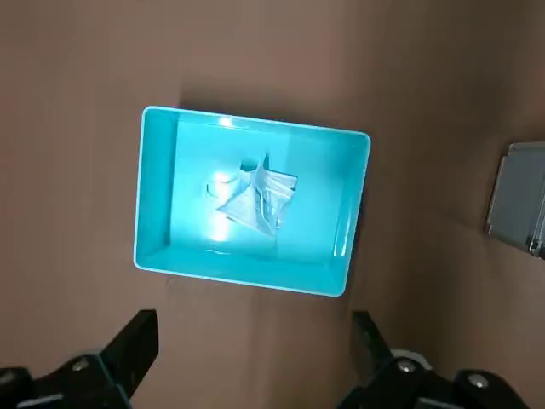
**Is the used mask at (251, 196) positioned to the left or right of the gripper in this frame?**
left

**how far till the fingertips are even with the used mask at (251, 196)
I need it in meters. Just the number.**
0.366

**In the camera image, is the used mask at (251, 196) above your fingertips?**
yes

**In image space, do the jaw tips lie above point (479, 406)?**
yes

